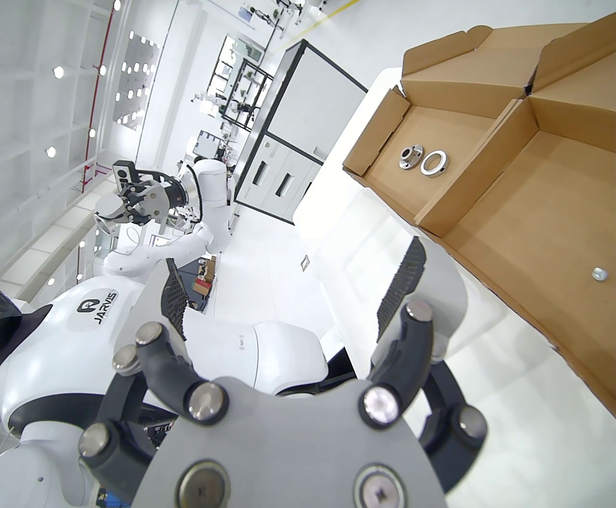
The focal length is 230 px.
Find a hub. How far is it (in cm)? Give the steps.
Location: (411, 157)
Edges: (400, 167), (421, 146)
Apparent size = √((421 − 400)² + (167 − 146)²) = 30 px
True size ≈ 5.9 cm
Distance = focal length × true size / apparent size = 230 × 5.9 / 30 = 45.2 cm
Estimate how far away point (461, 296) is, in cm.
7.3
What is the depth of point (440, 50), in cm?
48.9
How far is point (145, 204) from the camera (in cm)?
44.4
